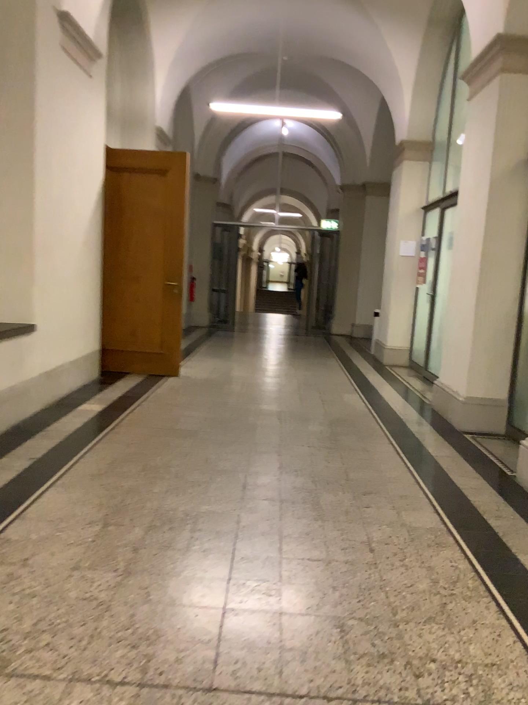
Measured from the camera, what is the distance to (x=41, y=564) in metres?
2.25

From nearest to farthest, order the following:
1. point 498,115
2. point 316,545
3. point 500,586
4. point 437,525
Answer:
point 500,586 < point 316,545 < point 437,525 < point 498,115

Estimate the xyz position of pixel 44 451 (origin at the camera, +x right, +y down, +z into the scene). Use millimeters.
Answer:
(-1333, 650, 3553)

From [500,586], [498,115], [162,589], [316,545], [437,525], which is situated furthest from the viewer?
[498,115]

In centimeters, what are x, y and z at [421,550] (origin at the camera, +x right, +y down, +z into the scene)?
(69, 90, 256)

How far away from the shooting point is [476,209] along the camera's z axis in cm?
475

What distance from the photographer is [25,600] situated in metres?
2.01

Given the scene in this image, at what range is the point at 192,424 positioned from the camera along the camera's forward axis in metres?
4.32

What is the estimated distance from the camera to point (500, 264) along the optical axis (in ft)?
15.3

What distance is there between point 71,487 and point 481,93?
13.8ft

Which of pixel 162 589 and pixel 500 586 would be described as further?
pixel 500 586

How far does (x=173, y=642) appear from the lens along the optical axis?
6.04 feet

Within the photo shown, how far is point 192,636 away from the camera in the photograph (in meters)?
1.88

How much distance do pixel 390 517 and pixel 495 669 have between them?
110 cm

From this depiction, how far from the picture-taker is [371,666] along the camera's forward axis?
1776 millimetres

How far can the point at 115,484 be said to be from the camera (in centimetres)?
308

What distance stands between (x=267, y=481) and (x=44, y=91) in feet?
10.6

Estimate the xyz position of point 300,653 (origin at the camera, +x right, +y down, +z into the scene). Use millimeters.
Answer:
(115, 962, 1827)

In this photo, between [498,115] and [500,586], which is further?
[498,115]

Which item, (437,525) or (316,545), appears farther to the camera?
(437,525)

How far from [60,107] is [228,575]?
12.4ft

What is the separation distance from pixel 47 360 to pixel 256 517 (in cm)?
249

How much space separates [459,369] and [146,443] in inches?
104
